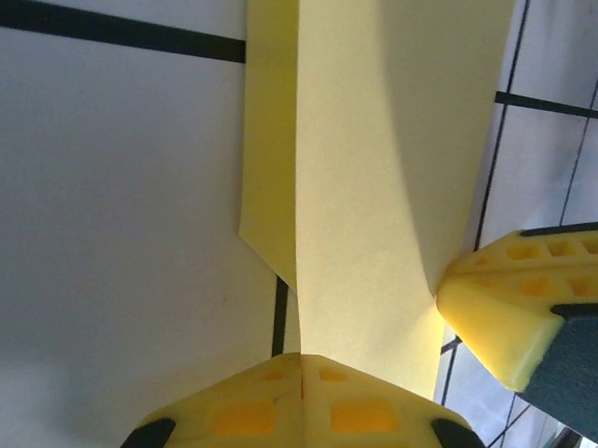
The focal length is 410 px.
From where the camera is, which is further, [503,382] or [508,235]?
[508,235]

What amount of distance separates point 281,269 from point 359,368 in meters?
0.053

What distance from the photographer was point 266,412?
0.234 feet

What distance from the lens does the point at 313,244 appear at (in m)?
0.098

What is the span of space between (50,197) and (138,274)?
0.020 m

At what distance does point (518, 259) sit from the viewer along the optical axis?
15.1 cm

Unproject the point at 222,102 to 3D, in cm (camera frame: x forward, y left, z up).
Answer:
(7.6, 1.4, 2.3)

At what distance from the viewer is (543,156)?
0.613 feet

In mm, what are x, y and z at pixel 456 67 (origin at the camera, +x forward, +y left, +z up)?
(122, -46, 46)

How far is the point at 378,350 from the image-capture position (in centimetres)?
13.2

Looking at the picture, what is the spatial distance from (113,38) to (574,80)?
20.3 centimetres

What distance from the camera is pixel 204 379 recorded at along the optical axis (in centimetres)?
9.0

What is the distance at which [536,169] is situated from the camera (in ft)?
0.609

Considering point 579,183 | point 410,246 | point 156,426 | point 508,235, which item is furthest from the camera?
point 579,183

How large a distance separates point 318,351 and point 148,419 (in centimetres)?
5.5

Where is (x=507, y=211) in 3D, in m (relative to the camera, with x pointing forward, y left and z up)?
(0.176, -0.089, 0.005)

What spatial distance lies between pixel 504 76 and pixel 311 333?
0.364 ft

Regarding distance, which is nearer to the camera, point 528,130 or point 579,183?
point 528,130

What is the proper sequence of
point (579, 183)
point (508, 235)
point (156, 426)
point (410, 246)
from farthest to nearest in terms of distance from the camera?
point (579, 183), point (508, 235), point (410, 246), point (156, 426)

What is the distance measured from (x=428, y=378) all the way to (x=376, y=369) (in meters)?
0.043

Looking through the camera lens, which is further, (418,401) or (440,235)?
(440,235)

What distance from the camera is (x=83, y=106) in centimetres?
6.1

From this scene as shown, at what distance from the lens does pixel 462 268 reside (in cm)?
14.8
